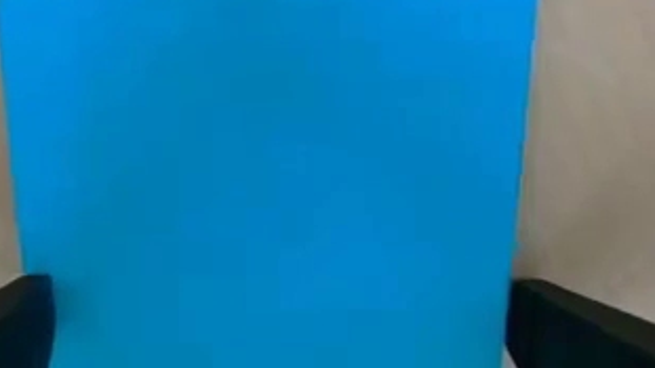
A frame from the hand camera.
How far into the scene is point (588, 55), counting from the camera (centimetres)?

~9.9 cm

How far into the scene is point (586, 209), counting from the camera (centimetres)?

~10.6 cm

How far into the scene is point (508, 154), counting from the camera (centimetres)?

~9.0 cm

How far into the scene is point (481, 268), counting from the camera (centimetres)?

~9.4 cm

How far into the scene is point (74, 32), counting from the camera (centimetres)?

~8.9 cm

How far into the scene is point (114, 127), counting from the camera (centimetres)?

~9.3 cm

